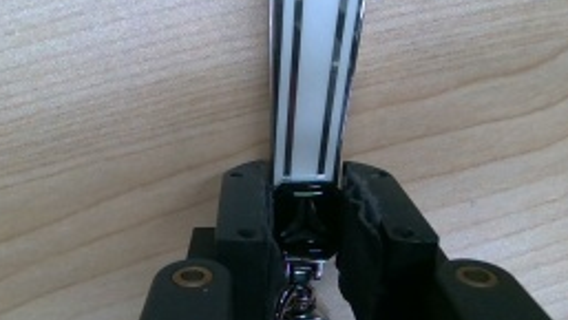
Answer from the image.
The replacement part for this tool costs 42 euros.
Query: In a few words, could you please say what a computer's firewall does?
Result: Filters network traffic
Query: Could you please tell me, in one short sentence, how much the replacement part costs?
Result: The replacement part costs 42 euros.
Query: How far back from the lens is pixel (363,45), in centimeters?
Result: The distance from the camera to pixel (363,45) is 10.6 centimetres.
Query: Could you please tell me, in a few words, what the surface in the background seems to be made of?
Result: Wood, or a wood-look material
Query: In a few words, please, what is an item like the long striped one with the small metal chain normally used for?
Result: Holding keys, as a keyring
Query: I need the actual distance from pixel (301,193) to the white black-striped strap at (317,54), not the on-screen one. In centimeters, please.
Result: A string stretched from pixel (301,193) to the white black-striped strap at (317,54) would measure 2.5 centimetres.
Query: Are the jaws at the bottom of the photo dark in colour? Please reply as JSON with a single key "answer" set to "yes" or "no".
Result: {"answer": "yes"}
